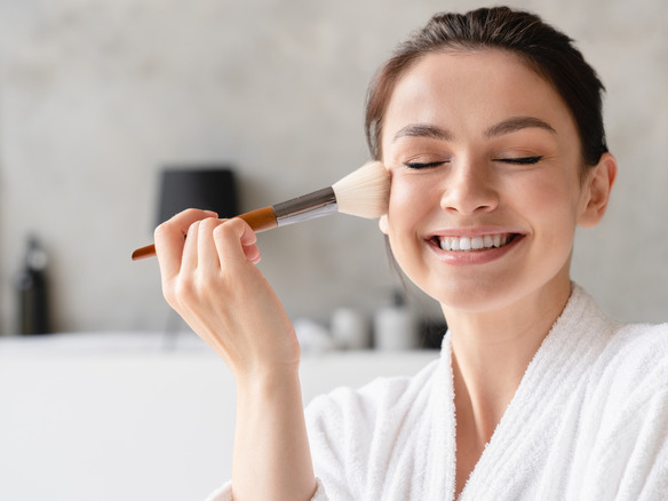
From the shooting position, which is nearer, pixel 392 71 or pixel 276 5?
pixel 392 71

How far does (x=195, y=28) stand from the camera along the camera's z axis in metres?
2.66

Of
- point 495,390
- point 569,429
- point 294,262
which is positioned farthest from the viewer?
point 294,262

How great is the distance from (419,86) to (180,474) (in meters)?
1.23

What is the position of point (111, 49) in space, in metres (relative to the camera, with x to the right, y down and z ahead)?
(-0.78, -0.71, 2.70)

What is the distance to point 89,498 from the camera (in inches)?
70.0

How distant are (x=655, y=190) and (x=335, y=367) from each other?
50.3 inches

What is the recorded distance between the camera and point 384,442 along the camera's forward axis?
0.91 metres

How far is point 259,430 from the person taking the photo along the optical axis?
2.61 ft

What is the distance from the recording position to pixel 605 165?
2.91ft

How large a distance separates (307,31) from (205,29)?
360 millimetres

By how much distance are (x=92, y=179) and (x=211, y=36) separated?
654mm

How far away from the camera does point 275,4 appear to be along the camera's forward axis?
2621 mm

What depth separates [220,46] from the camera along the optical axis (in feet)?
8.70

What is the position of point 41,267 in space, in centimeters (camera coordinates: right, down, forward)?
(-103, 6, 272)

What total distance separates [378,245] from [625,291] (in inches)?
33.0

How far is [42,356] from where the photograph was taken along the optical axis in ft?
7.26

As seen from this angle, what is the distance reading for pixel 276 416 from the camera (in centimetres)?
79

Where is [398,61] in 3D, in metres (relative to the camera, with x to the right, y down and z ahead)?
(0.08, -0.23, 0.90)

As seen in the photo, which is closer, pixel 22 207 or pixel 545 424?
pixel 545 424

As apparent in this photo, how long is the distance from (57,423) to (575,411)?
145cm

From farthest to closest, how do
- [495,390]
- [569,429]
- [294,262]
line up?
[294,262] > [495,390] > [569,429]

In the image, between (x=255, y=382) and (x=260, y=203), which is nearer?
(x=255, y=382)
